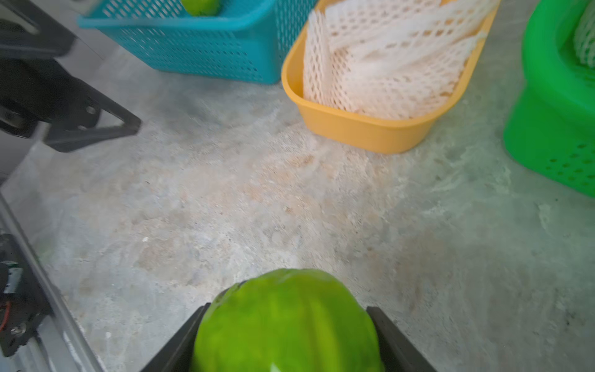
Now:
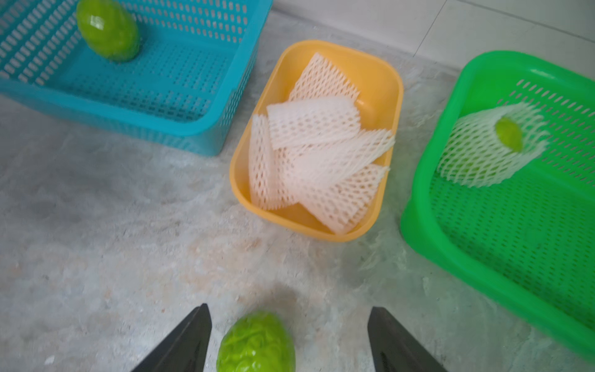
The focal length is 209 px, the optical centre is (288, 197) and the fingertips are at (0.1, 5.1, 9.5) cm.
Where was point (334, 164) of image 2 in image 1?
[404, 44]
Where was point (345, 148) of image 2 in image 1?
[422, 21]
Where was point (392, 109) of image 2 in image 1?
out of view
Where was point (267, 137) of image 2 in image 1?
[323, 37]
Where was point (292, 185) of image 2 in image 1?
[349, 86]
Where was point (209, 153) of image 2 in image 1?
[269, 79]
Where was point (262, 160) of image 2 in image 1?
[316, 62]
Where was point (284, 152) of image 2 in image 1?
[340, 56]
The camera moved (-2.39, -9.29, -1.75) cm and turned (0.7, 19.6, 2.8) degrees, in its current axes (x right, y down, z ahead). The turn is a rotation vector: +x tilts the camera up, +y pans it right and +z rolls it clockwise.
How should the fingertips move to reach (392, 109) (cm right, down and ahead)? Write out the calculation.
In image 1: out of view, so can't triangulate
Estimated depth ≈ 26.6 cm
Right of the camera ≈ 13.3 cm
Down from the camera ≈ -10.4 cm
From the fingertips = (right, down, depth) - fingertips = (13.3, -10.4, 26.6) - (0.1, 5.1, 9.5) = (13.2, -15.5, 17.1) cm
Between the fingers? no
